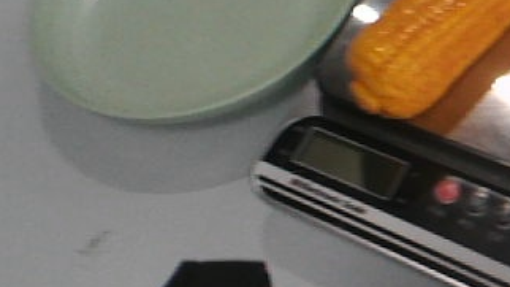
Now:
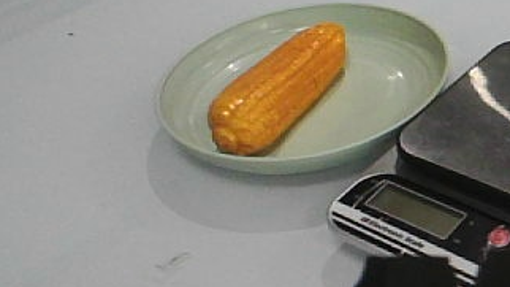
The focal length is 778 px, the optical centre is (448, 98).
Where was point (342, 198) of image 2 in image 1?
[267, 156]
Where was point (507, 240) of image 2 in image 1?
[456, 194]
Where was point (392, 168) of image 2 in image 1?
[316, 108]
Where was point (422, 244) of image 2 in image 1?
[363, 210]
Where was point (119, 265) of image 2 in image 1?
[37, 255]
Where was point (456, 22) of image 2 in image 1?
out of view
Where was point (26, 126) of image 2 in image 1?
out of view
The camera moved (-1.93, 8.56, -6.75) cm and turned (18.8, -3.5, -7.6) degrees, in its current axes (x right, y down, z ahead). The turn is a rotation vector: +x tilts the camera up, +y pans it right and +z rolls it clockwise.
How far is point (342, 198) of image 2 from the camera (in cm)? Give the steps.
In image 1: (267, 156)
Lens distortion: small
Without the rotation = (267, 156) rotated by (-18.8, 3.5, 7.6) degrees = (281, 402)
Parallax in y = 402 − 198 = 204 px
Pixels from centre = 402 − 98 = 304 px
Depth = (focal length × move down − pixels from centre × move ahead) / parallax = (778 × 8.56 − 304 × (-6.75)) / 204 = (6659.68 − (-2052)) / 204 = 8711.68 / 204 = 42.7 cm
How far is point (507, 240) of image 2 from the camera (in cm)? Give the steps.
In image 1: (456, 194)
Lens distortion: small
Without the rotation = (456, 194) rotated by (-18.8, 3.5, 7.6) degrees = (475, 478)
Parallax in y = 478 − 240 = 238 px
Pixels from centre = 478 − 98 = 380 px
Depth = (focal length × move down − pixels from centre × move ahead) / parallax = (778 × 8.56 − 380 × (-6.75)) / 238 = (6659.68 − (-2565)) / 238 = 9224.68 / 238 = 38.8 cm
